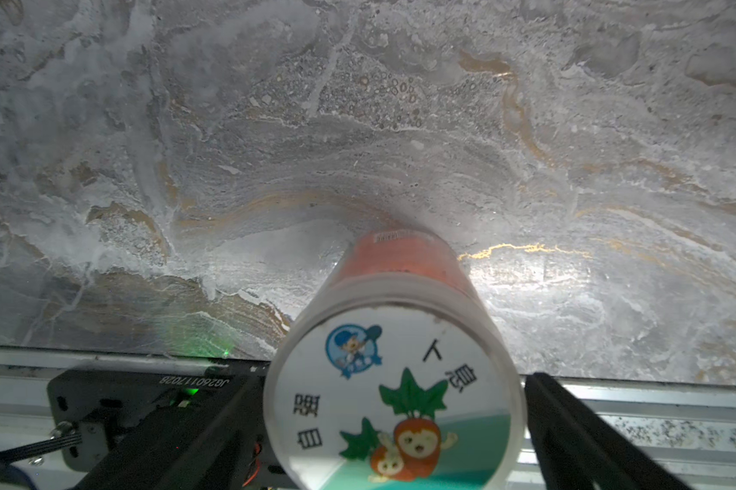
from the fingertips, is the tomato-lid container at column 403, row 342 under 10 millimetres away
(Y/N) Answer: N.
